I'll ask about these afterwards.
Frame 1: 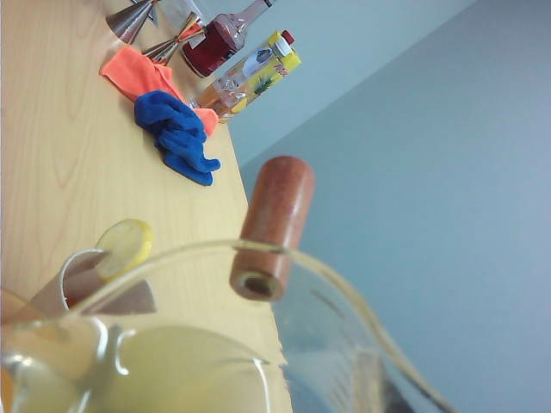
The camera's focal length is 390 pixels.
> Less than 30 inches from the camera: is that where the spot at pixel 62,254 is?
yes
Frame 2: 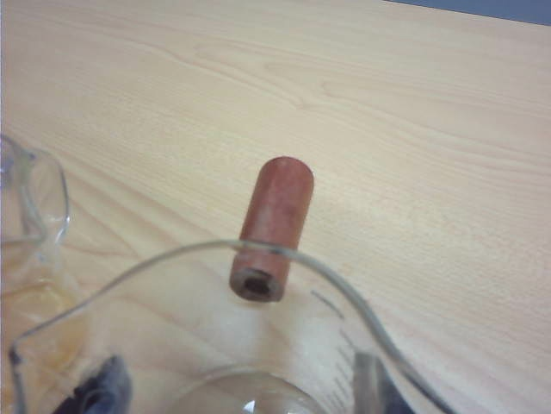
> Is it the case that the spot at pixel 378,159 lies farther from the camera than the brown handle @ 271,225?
yes
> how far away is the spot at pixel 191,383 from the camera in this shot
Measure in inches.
5 inches
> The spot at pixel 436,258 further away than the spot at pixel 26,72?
no
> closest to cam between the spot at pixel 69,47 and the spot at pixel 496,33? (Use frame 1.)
the spot at pixel 69,47
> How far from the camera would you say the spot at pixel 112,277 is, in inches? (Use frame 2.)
6 inches
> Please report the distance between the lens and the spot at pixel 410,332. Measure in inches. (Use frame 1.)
63 inches
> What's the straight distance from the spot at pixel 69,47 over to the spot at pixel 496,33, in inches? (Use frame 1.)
82 inches
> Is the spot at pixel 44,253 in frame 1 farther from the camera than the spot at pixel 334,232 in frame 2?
yes
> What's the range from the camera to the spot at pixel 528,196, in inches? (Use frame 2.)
7 inches
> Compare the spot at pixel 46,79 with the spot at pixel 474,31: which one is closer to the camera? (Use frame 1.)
the spot at pixel 46,79
